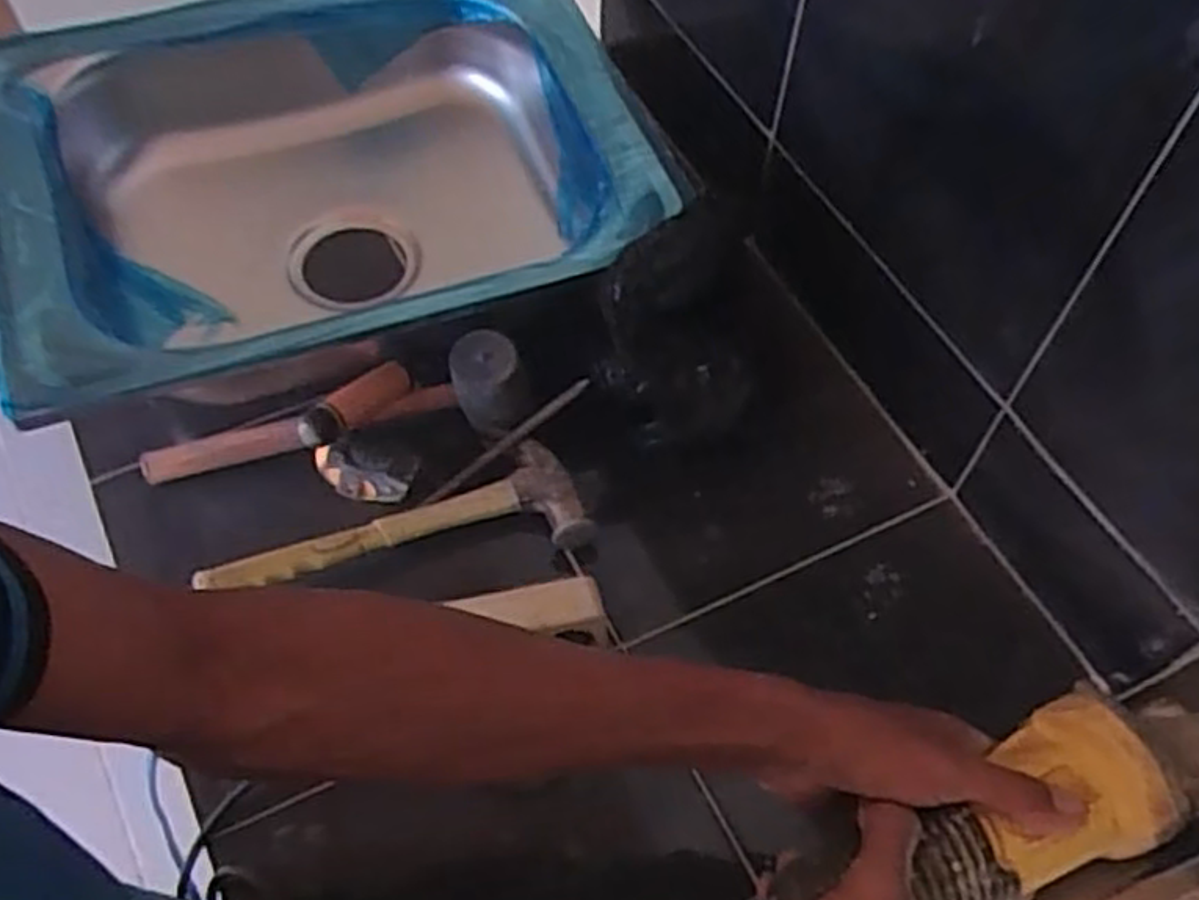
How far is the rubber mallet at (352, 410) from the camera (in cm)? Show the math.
Endpoints: (141, 456), (527, 395)
Actual size ≈ 29.1 cm
Apparent size = sqrt((527 - 141)^2 + (456 - 395)^2) = 391 px
Focal length ≈ 1000 px
Depth = focal length * actual size / apparent size = 1000 * 29.1 / 391 = 74.4 cm
